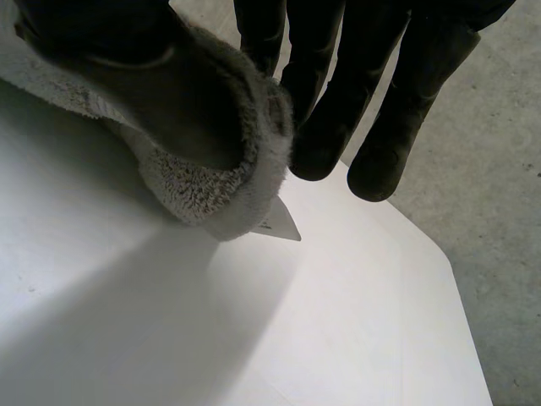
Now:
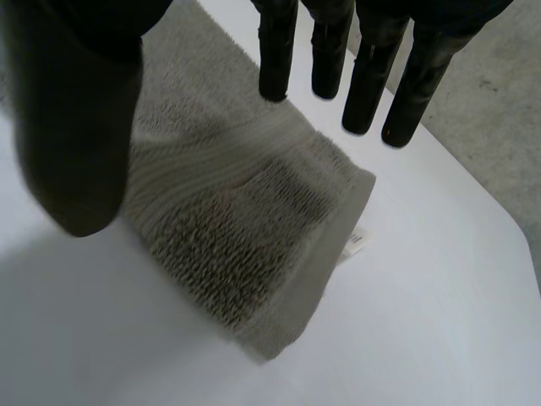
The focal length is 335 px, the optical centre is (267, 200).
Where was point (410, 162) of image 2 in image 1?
[341, 199]
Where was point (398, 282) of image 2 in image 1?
[333, 288]
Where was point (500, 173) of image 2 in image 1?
[419, 206]
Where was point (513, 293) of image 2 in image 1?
[437, 301]
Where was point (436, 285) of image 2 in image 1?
[367, 292]
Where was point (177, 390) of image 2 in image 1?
[152, 360]
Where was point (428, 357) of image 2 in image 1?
[363, 346]
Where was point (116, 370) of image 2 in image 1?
[102, 345]
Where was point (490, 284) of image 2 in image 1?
[416, 293]
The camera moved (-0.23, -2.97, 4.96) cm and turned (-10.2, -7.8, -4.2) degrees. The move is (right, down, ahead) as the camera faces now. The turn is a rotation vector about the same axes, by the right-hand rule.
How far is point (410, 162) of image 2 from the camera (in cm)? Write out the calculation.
Same point in image 1: (341, 199)
Lens distortion: small
Corrected for the turn = (341, 199) rotated by (10.2, 7.8, 4.2) degrees = (394, 145)
Shift in y = 145 − 162 = -17 px
Pixels from centre = 145 − 200 = -55 px
Depth = (focal length × move down − pixels from centre × move ahead) / shift = (335 × (-2.97) − (-55) × 4.96) / (-17) = (-994.95 − (-272.8)) / (-17) = -722.15 / (-17) = 42.5 cm
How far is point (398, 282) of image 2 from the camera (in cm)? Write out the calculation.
Same point in image 1: (333, 288)
Lens distortion: small
Corrected for the turn = (333, 288) rotated by (10.2, 7.8, 4.2) degrees = (375, 235)
Shift in y = 235 − 282 = -47 px
Pixels from centre = 235 − 200 = 35 px
Depth = (focal length × move down − pixels from centre × move ahead) / shift = (335 × (-2.97) − 35 × 4.96) / (-47) = (-994.95 − 173.6) / (-47) = -1168.55 / (-47) = 24.9 cm
